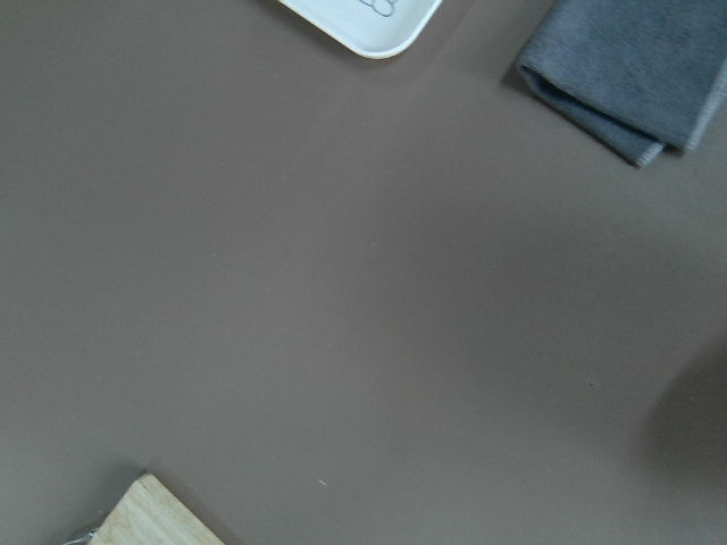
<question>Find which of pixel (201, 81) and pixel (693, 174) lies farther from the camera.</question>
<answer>pixel (201, 81)</answer>
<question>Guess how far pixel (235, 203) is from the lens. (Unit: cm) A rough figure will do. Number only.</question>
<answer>42</answer>
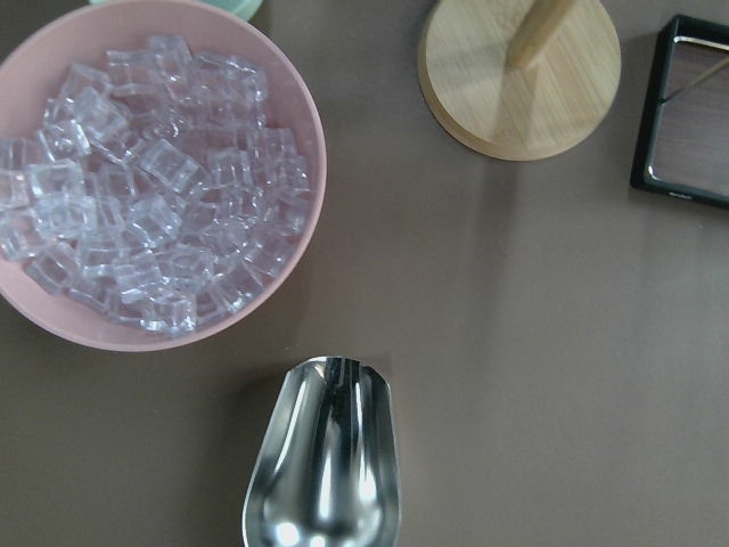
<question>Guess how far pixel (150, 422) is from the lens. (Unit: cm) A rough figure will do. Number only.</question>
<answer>37</answer>
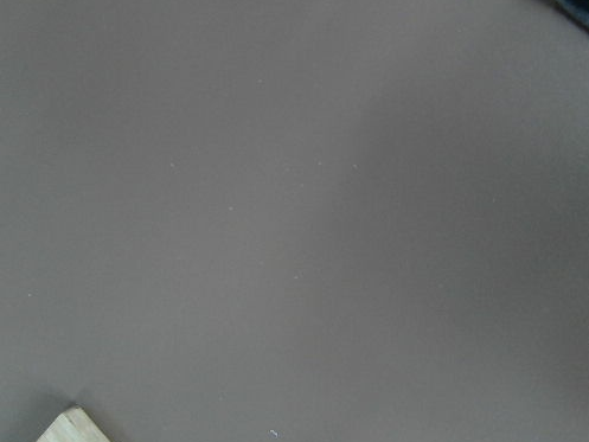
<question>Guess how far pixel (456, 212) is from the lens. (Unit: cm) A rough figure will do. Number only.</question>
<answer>34</answer>
